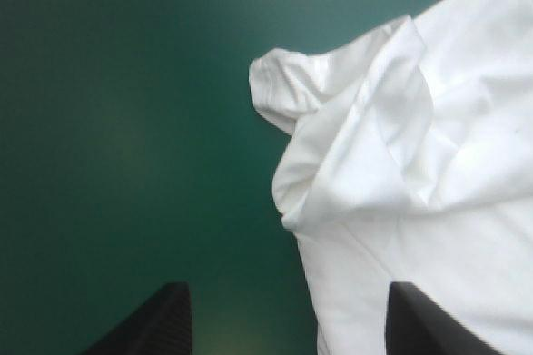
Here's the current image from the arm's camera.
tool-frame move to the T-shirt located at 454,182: 12 cm to the right, 3 cm down, 19 cm forward
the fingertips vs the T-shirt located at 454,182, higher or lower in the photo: lower
